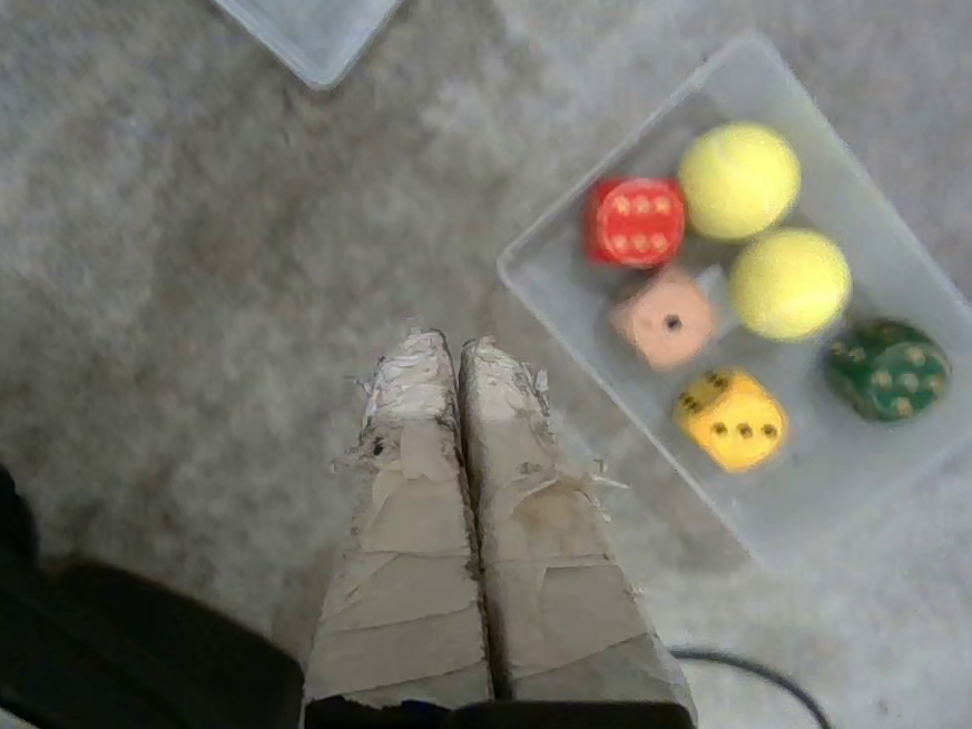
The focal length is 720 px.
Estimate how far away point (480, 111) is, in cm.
43.9
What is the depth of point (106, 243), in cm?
46.9
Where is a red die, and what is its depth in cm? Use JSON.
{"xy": [635, 219], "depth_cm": 40.1}
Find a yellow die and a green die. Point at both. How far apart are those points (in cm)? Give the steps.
Yellow die: at (732, 420), depth ≈ 42.6 cm
Green die: at (884, 367), depth ≈ 41.6 cm
Difference across the image ≈ 9.2 cm
Depth difference = 42.6 − 41.6 = 1.0 cm
Straight-line distance = √(difference across the image² + depth difference²) = √(9.2² + 1.0²) = 9.3 cm
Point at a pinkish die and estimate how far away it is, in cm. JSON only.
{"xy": [664, 321], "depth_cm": 41.4}
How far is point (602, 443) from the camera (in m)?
0.489
